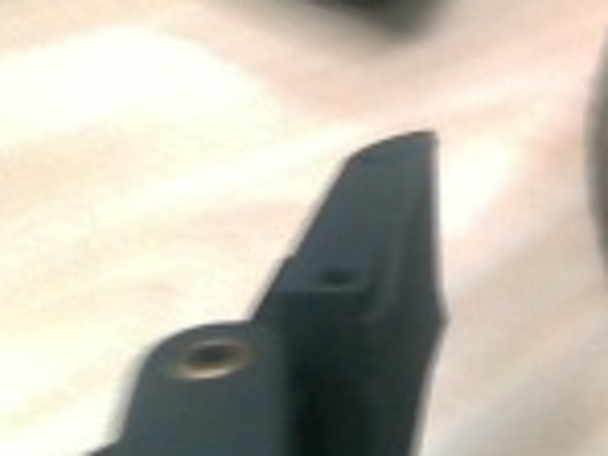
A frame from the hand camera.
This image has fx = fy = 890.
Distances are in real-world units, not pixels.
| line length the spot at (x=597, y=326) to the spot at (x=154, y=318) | 0.080 m |
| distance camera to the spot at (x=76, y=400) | 0.159 m |
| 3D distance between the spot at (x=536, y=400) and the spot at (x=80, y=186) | 0.093 m |
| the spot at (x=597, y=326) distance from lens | 0.164 m |
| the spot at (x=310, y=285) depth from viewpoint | 0.076 m |
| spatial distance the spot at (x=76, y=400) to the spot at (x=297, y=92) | 0.074 m |
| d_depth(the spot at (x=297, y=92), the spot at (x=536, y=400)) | 0.036 m |
